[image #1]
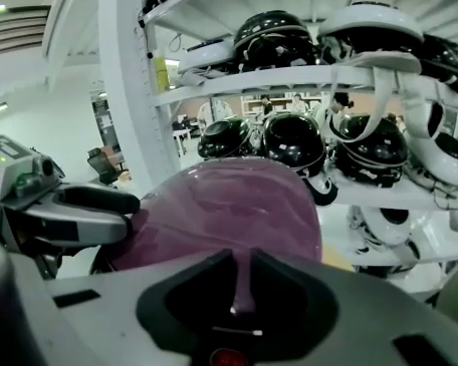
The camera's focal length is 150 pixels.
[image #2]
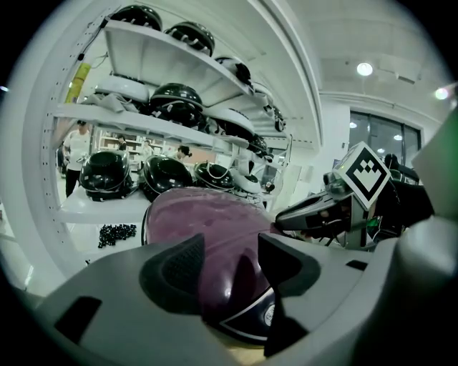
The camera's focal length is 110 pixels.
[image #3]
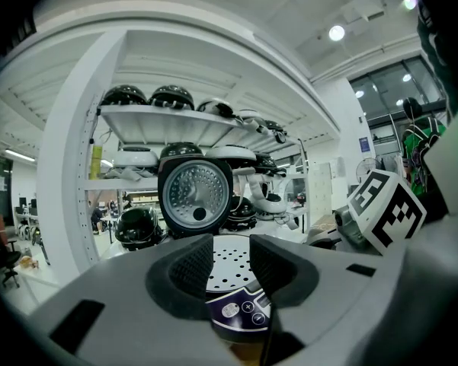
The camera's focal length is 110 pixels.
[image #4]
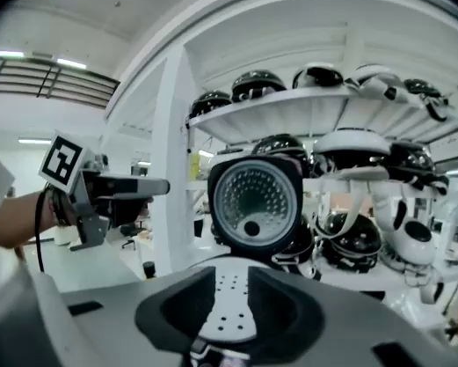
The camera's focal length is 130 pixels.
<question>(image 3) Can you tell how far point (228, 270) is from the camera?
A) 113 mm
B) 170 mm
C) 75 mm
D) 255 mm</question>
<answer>D</answer>
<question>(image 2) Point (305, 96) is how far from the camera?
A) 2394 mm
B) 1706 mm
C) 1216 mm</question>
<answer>C</answer>
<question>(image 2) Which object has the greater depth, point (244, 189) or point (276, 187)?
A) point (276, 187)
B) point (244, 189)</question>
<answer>A</answer>
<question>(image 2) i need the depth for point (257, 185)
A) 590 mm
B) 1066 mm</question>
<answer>B</answer>
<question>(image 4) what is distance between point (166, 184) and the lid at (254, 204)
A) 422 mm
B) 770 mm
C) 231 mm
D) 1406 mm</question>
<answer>C</answer>
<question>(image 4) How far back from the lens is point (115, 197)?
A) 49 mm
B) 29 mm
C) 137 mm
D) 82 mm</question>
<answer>C</answer>
